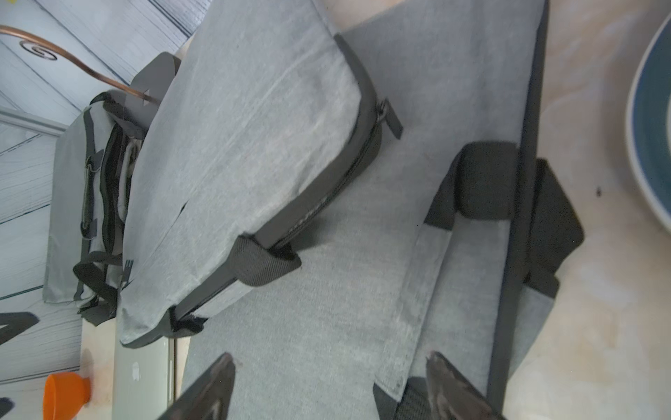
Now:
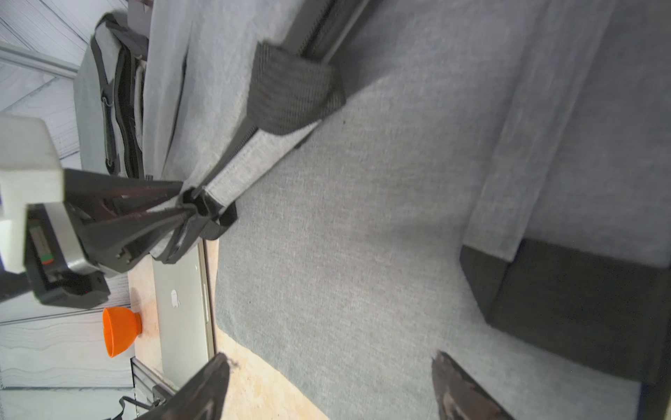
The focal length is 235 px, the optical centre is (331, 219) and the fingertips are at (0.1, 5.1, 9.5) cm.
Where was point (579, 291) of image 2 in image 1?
out of view
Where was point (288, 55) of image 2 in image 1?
[263, 249]
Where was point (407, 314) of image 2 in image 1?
out of view
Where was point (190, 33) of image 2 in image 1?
[192, 194]
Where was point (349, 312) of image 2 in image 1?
[299, 418]
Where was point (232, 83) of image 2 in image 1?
[217, 244]
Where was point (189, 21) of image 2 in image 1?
[193, 185]
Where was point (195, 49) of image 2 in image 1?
[193, 204]
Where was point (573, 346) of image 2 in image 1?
out of view
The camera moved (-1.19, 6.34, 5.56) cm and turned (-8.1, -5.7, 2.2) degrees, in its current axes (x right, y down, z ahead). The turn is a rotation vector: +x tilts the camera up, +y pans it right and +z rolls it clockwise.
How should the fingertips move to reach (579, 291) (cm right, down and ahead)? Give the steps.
Match in image 1: out of view, so can't triangulate
Depth by eye ≈ 8.1 cm
Right of the camera ≈ 8.6 cm
Down from the camera ≈ 2.3 cm
Offset = (right, down, depth) − fingertips = (8.6, 2.3, 8.1) − (0.1, 5.1, 9.5) = (8.5, -2.8, -1.4) cm
Between the fingers? no
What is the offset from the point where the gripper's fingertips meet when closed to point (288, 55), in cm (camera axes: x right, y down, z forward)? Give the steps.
Match in image 1: (263, 249)
Lens distortion: small
Corrected for the turn = (263, 249) rotated by (8.1, 5.7, -2.2) degrees = (289, 217)
Disparity in y = 217 − 55 = 162 px
Pixels from centre = 217 − 219 = -2 px
Depth = (focal length × move down − pixels from centre × move ahead) / disparity = (235 × 6.34 − (-2) × 5.56) / 162 = (1489.9 − (-11.12)) / 162 = 1501.02 / 162 = 9.3 cm
Right of the camera ≈ -1.7 cm
Down from the camera ≈ -6.0 cm
Offset = (right, down, depth) − fingertips = (-1.7, -6.0, 9.3) − (0.1, 5.1, 9.5) = (-1.8, -11.1, -0.2) cm
Between the fingers? no
